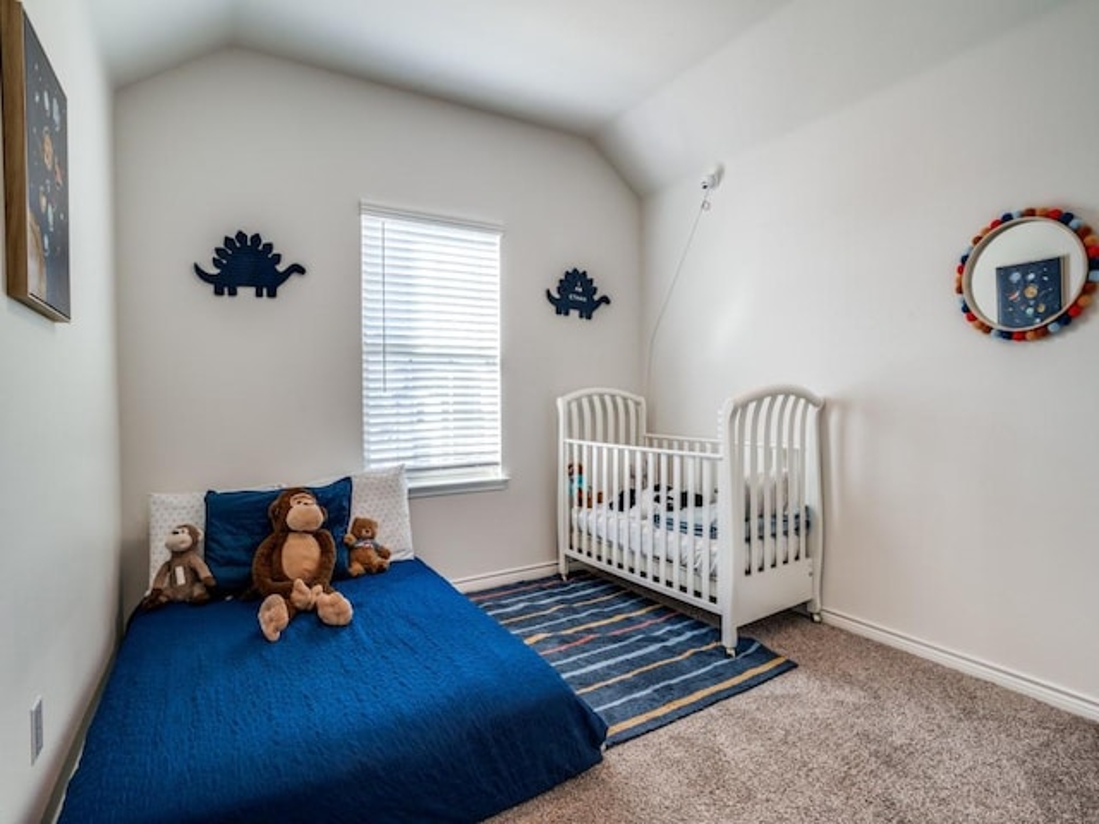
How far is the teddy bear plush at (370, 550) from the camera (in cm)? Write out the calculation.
Edge pixels: (363, 516), (363, 575)
Real span ≈ 25.0 cm
Span in pixels = 575 - 516 = 59 px
Focal length ≈ 570 px
Distance = focal length * real span / span in pixels = 570 * 25.0 / 59 = 241.5 cm
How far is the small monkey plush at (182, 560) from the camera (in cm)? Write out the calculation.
Edge pixels: (187, 523), (153, 607)
Real span ≈ 33.2 cm
Span in pixels = sqrt((187 - 153)^2 + (607 - 523)^2) = 91 px
Distance = focal length * real span / span in pixels = 570 * 33.2 / 91 = 208.0 cm
